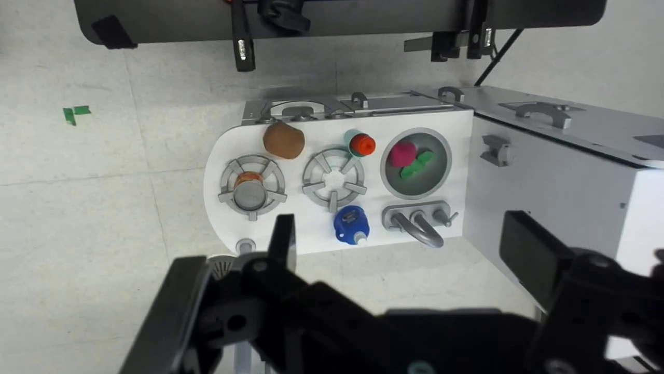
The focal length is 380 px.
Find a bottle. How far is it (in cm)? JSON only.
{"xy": [351, 224], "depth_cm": 82.6}
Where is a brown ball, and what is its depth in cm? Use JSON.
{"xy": [282, 138], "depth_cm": 69.9}
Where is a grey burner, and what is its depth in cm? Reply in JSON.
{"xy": [333, 175], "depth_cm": 79.7}
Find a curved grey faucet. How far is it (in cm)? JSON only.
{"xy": [423, 232], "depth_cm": 80.2}
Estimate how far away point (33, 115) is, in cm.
108.4
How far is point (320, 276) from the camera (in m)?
1.427
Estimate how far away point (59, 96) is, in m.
1.078
